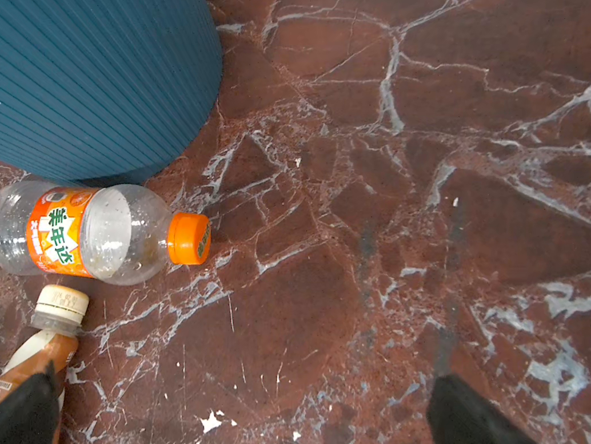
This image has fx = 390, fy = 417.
Input: From the wrist camera's view, which side of the orange-label bottle near column 60, row 207 faces away from the gripper: right or left?
Output: left
Input: Swinging the camera left or right: which one points it more at the orange-label bottle near column 60, row 207?
Output: left
